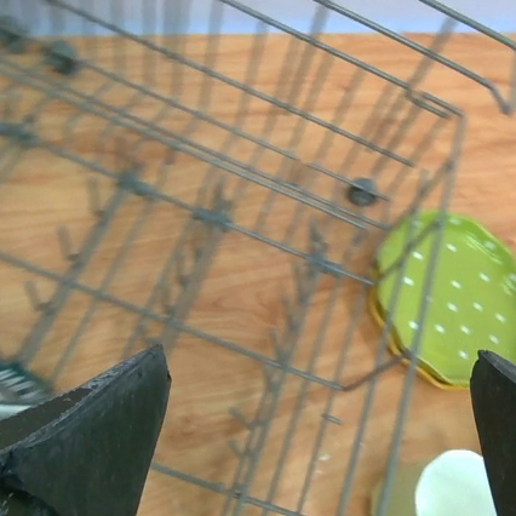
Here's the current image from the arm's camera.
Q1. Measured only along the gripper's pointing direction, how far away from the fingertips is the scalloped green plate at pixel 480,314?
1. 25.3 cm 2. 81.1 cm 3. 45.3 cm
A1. 1. 25.3 cm

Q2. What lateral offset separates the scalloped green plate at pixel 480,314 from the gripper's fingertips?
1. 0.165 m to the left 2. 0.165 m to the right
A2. 2. 0.165 m to the right

